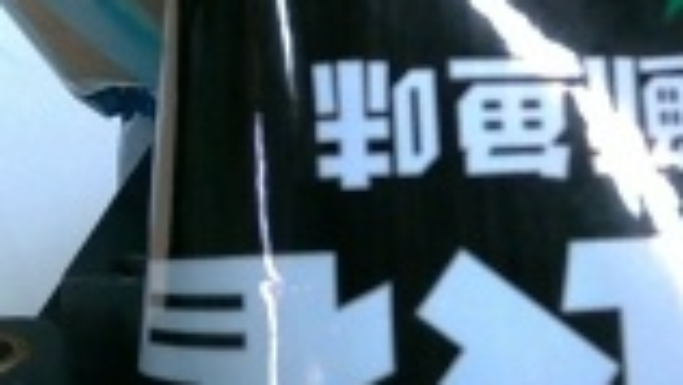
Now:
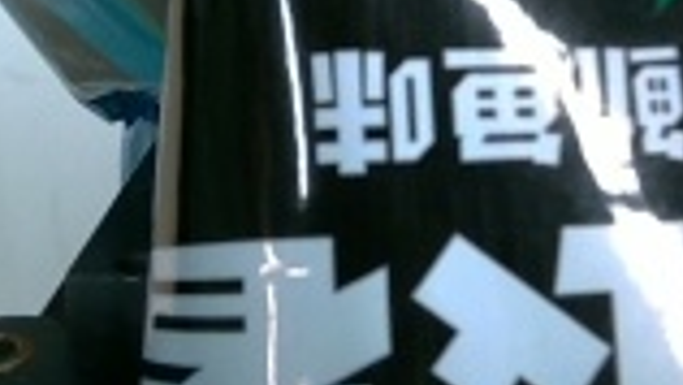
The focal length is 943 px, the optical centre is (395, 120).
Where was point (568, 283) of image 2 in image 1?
moved
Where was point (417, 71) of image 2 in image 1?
moved
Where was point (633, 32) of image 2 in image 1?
moved
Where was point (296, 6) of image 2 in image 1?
moved
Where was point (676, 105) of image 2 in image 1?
moved
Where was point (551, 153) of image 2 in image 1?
moved
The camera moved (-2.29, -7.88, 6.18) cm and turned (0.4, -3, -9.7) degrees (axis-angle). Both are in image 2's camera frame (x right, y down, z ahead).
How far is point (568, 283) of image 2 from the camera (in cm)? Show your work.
Same point in image 1: it moved, so can't triangulate
Depth by eye ~ 6.1 cm
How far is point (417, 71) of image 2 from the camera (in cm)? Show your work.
Same point in image 1: it moved, so can't triangulate
Depth by eye ~ 6.1 cm
